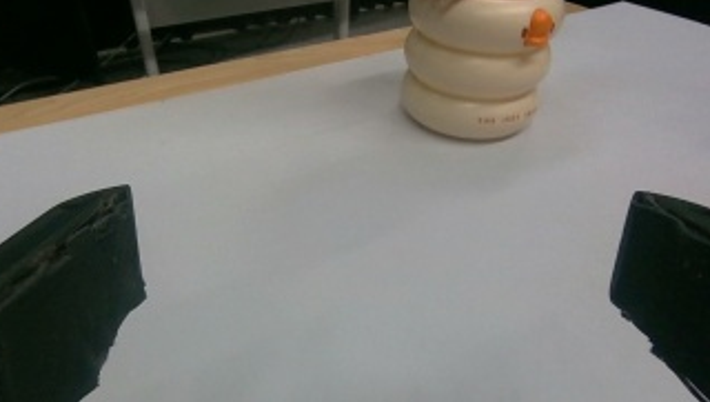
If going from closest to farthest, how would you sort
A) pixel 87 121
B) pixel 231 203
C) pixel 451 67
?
pixel 231 203 → pixel 451 67 → pixel 87 121

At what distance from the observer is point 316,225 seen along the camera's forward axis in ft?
0.902

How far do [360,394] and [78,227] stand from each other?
153 mm

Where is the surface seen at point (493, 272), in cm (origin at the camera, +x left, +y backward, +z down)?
(-7.1, -25.3, 3.6)

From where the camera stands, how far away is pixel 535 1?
29.8 cm

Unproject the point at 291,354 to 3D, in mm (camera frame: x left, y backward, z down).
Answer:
(28, -210, 66)

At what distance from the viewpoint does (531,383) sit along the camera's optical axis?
0.205 m

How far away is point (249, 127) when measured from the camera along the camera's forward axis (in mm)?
357

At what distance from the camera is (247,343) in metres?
0.212

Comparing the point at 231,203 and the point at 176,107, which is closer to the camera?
the point at 231,203

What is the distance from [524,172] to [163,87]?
33.2 centimetres

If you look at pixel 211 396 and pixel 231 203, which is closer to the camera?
pixel 211 396

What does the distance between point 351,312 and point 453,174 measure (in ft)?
0.434

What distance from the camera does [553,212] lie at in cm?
29.4

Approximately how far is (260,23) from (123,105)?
193.1 centimetres

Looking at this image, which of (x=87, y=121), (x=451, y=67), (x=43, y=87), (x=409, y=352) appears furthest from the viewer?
(x=43, y=87)

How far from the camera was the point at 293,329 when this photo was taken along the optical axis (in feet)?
0.719

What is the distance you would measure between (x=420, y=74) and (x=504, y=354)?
0.659 feet

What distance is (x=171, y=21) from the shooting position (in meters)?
1.596

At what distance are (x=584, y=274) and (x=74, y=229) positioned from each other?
0.812ft

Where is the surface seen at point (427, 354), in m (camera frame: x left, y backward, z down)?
(-0.031, -0.214, 0.067)

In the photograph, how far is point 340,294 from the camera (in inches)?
9.32

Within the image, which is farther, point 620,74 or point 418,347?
point 620,74
